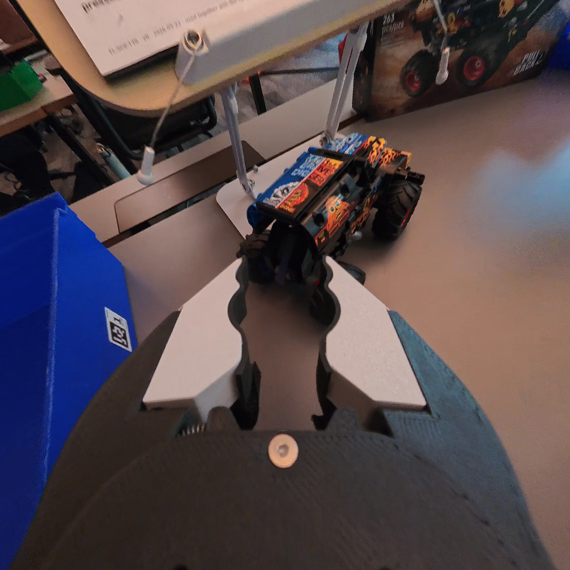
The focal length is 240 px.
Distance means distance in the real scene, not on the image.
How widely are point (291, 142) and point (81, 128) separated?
3.541 m

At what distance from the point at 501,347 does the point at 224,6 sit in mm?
315

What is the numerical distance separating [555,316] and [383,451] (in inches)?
9.45

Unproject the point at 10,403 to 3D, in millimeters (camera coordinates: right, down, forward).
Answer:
(-275, 118, 240)

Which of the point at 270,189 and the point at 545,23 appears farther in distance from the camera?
the point at 545,23

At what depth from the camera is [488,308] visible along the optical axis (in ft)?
0.666

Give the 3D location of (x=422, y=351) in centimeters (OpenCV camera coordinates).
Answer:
(4.4, 2.1, 7.6)

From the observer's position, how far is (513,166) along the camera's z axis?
0.282m

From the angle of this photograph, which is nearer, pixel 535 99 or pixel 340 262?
pixel 340 262

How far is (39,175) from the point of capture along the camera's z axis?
1.541m

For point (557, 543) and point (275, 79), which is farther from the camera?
point (275, 79)

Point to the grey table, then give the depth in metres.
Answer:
(462,308), 0.207 metres

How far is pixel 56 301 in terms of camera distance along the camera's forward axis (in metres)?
0.161

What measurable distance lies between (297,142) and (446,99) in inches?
9.52

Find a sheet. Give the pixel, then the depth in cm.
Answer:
[131,33], 14.9 cm

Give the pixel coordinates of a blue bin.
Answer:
(46, 308)

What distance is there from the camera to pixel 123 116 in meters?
1.049

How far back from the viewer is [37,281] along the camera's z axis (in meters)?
0.281

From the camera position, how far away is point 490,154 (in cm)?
30.1

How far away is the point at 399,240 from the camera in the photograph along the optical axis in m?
0.257
